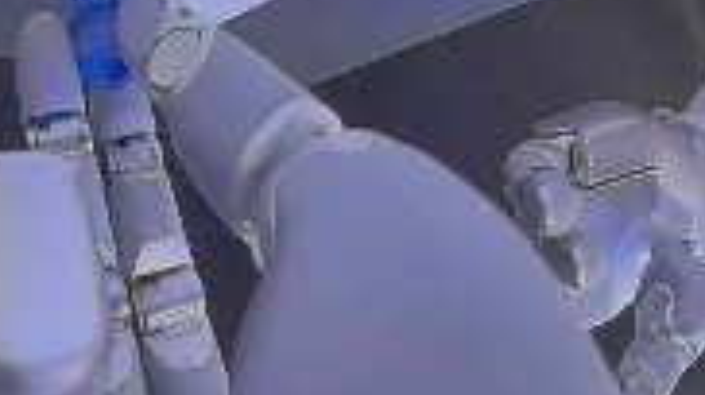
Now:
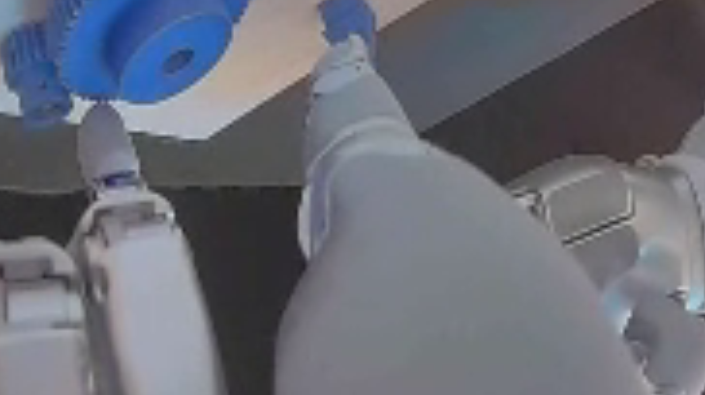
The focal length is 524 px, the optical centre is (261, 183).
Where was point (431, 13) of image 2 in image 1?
out of view
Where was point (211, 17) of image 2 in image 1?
moved
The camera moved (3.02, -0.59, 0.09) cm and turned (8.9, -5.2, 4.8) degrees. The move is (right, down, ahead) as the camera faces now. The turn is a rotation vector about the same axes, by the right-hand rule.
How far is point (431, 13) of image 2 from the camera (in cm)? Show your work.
In image 1: out of view, so can't triangulate
Depth: about 26.3 cm
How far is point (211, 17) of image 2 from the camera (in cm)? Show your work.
In image 1: it moved, so can't triangulate
Depth: about 13.0 cm
